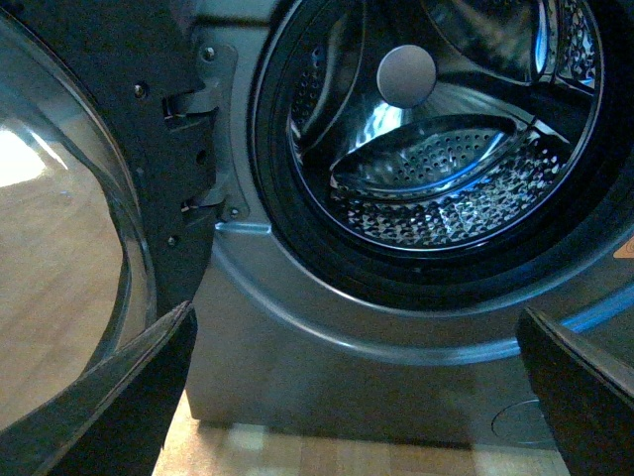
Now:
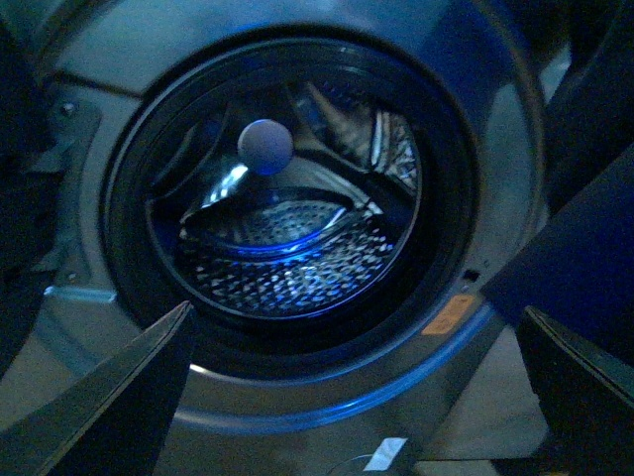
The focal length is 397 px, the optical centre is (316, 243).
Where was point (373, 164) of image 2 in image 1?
[539, 72]
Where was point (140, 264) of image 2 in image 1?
[289, 196]
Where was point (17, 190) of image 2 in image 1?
[179, 130]
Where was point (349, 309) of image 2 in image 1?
[512, 236]
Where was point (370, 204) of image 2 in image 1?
[536, 123]
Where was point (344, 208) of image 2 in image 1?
[503, 133]
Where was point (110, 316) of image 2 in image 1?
[270, 248]
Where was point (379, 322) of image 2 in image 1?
[552, 246]
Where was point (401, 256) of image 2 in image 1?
[578, 166]
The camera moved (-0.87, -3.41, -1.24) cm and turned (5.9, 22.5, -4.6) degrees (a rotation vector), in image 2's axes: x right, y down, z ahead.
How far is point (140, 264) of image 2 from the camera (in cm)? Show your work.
Match in image 1: (289, 196)
Lens distortion: small
With the camera's turn undone = (289, 196) rotated by (-5.9, -22.5, 4.6) degrees = (123, 226)
Parallax in y = 226 − 264 = -38 px
Pixels from centre = 226 − 243 = -17 px
Depth = (focal length × move down − pixels from centre × move ahead) / parallax = (397 × (-3.41) − (-17) × (-1.24)) / (-38) = (-1353.77 − 21.08) / (-38) = -1374.85 / (-38) = 36.2 cm
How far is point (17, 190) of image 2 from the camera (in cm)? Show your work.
Match in image 1: (179, 130)
Lens distortion: small
With the camera's turn undone = (179, 130) rotated by (-5.9, -22.5, 4.6) degrees = (-16, 131)
Parallax in y = 131 − 190 = -59 px
Pixels from centre = 131 − 243 = -112 px
Depth = (focal length × move down − pixels from centre × move ahead) / parallax = (397 × (-3.41) − (-112) × (-1.24)) / (-59) = (-1353.77 − 138.88) / (-59) = -1492.65 / (-59) = 25.3 cm
